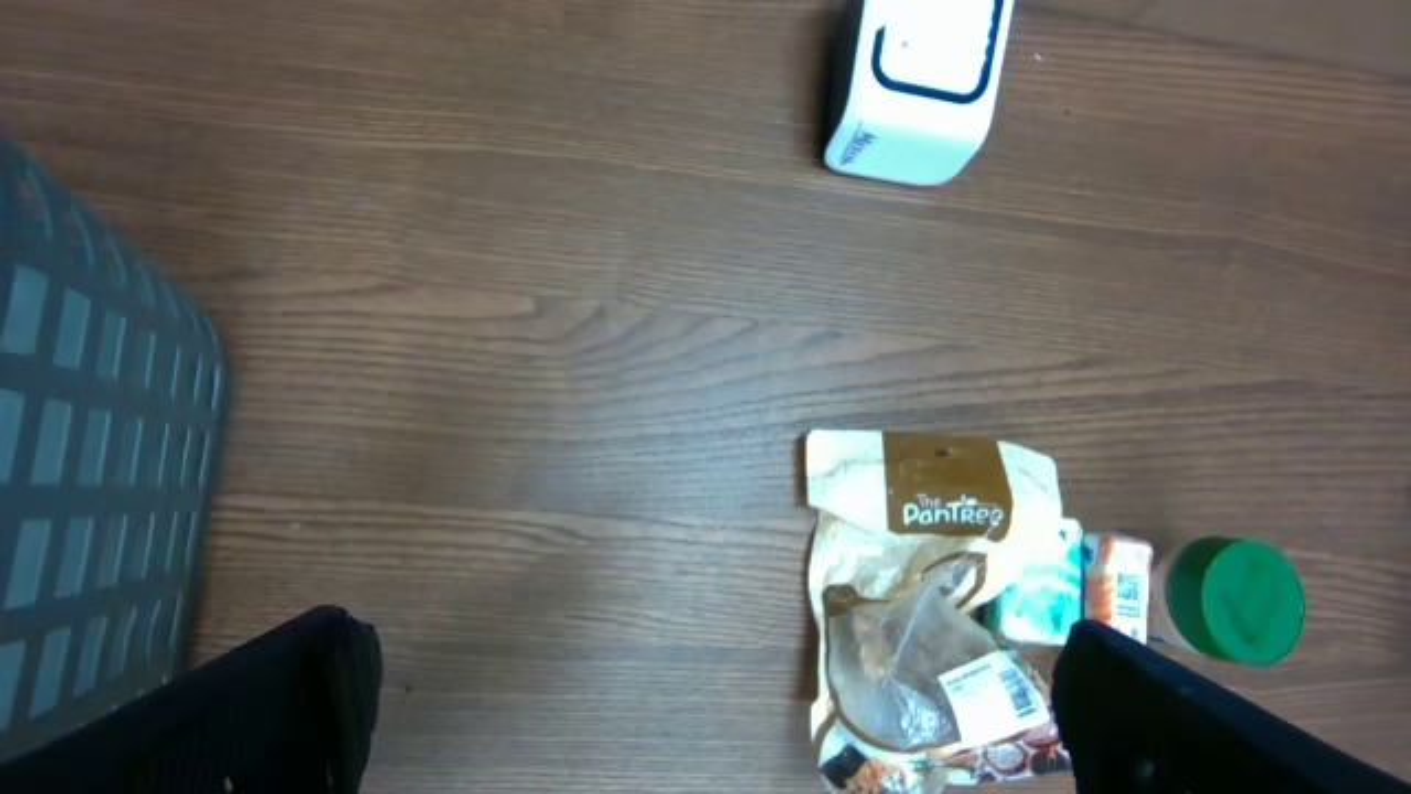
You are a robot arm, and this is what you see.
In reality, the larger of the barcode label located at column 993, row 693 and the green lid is the green lid.
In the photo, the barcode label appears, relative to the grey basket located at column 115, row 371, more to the right.
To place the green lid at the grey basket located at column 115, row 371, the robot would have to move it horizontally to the left in the image.
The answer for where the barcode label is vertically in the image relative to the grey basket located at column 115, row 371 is down.
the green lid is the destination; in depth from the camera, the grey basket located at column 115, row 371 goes farther
